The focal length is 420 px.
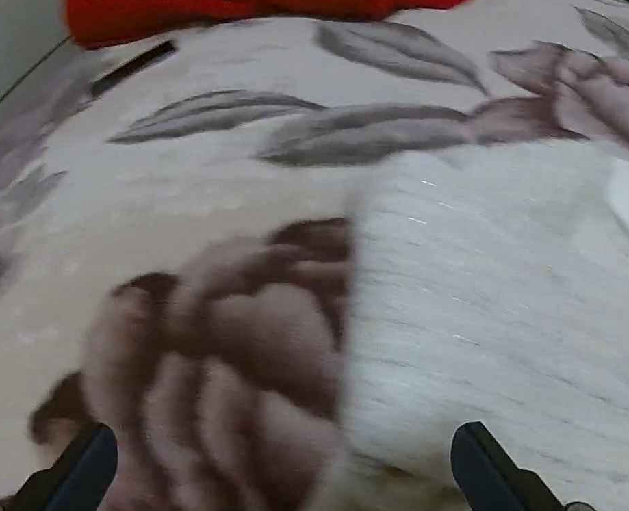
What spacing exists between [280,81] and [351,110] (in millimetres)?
99

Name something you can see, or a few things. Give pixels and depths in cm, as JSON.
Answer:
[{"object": "fuzzy white knit sweater", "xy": [552, 304], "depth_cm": 21.4}, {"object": "floral bed", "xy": [209, 167], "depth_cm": 34.7}]

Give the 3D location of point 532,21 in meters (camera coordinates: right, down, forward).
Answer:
(0.321, -0.349, 0.485)

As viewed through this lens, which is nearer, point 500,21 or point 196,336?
point 196,336

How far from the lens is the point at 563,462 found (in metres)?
0.164

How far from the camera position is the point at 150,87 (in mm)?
477

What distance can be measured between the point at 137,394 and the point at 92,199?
0.700 ft

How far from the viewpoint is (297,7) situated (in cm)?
51.4

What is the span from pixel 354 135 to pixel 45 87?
61.7 cm

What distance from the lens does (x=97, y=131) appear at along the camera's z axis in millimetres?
437

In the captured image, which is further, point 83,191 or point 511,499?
point 83,191

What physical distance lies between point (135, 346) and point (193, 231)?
9.7cm

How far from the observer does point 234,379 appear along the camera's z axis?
0.740 ft

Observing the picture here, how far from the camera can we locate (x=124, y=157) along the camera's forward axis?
15.12 inches

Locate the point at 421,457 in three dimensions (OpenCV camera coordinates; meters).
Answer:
(0.052, 0.092, 0.175)

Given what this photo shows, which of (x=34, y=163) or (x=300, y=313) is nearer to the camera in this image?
(x=300, y=313)

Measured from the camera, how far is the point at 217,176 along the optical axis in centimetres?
33.7

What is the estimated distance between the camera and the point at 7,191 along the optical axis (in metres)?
0.416
